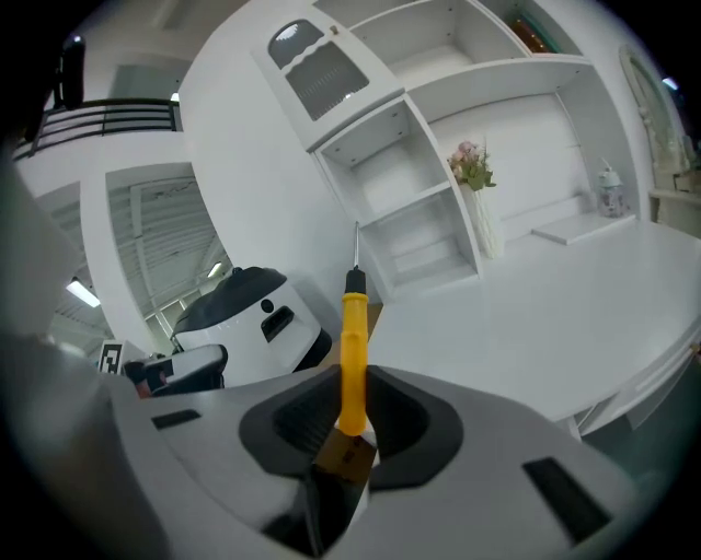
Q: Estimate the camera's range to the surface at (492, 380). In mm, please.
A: 160 mm
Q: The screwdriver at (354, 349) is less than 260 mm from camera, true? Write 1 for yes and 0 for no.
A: 1
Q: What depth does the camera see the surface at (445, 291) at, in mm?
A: 408 mm
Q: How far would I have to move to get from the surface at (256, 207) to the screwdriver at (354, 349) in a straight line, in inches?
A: 41.2 in
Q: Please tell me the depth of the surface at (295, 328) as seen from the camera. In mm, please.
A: 649 mm
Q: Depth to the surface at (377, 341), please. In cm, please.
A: 36.1 cm
